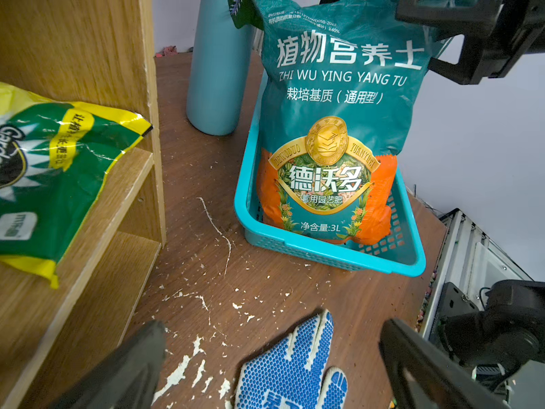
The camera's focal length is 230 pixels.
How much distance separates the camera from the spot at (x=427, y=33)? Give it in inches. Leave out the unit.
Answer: 8.9
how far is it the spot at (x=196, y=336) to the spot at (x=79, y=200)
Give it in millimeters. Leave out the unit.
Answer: 208
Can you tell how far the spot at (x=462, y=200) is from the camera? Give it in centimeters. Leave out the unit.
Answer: 59.4
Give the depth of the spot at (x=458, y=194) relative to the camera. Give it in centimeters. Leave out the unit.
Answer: 59.2
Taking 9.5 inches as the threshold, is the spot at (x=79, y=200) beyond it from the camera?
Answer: no
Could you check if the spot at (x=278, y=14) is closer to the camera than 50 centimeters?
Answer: yes
